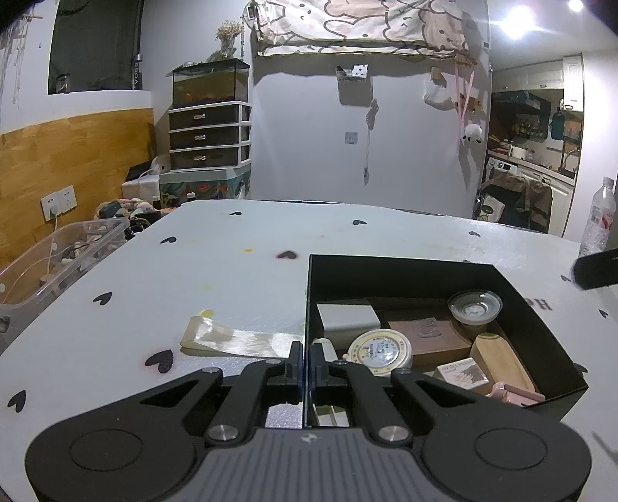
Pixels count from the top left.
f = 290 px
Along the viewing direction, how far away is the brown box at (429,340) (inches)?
9.5 in.
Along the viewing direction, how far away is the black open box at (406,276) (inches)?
10.7 in.
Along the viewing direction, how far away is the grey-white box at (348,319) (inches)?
9.8 in.
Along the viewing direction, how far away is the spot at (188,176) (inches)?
41.5 in.
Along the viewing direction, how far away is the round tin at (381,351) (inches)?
8.6 in.
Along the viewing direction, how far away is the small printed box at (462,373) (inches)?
7.8 in.
